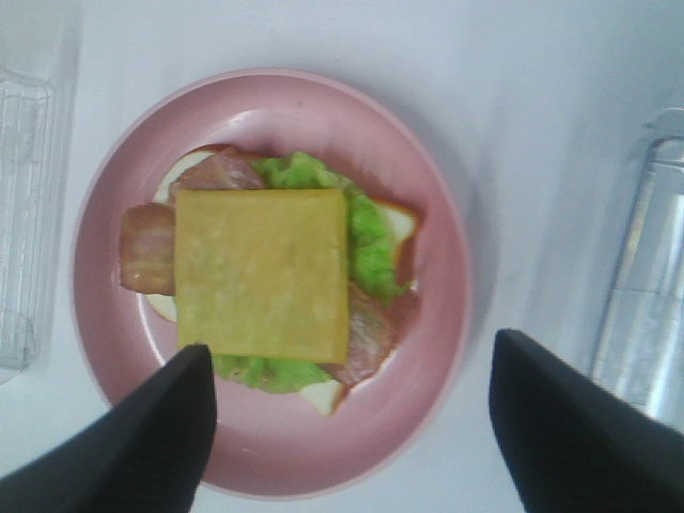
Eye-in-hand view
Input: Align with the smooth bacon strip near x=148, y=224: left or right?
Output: left
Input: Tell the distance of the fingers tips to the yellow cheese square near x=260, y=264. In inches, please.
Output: 5 inches
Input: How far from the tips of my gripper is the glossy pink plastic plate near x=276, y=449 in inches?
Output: 7 inches
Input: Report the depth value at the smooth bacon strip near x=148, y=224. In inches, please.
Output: 11 inches
